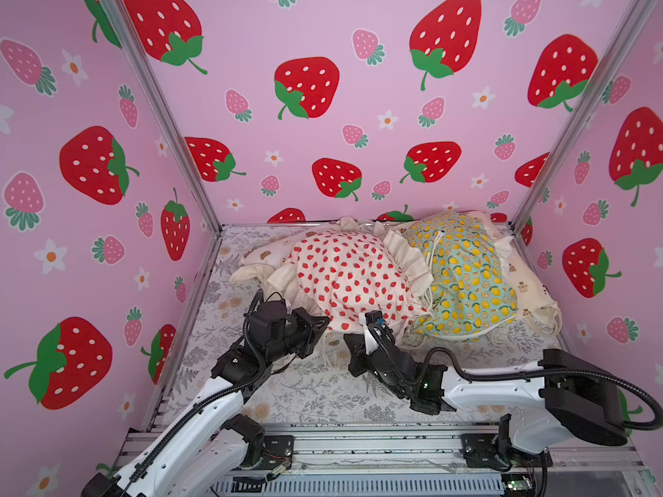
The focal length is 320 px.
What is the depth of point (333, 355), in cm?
90.8
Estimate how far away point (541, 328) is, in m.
0.97
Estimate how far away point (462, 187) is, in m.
1.17
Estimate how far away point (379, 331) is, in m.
0.67
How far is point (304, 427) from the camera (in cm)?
82.0
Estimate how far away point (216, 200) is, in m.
1.18
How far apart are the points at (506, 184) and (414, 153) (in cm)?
37.1
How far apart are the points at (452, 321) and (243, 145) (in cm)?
83.2
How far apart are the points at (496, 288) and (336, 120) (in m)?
0.67
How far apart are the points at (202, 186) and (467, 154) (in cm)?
91.8
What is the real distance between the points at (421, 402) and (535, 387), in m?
0.21
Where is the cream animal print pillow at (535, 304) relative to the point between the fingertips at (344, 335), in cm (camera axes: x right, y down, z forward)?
56.2, -5.4, 15.3
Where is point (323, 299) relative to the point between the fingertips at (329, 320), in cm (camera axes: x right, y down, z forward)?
-1.9, -4.9, 2.5
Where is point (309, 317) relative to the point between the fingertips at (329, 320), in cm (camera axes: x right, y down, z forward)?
-4.5, -1.3, -3.7
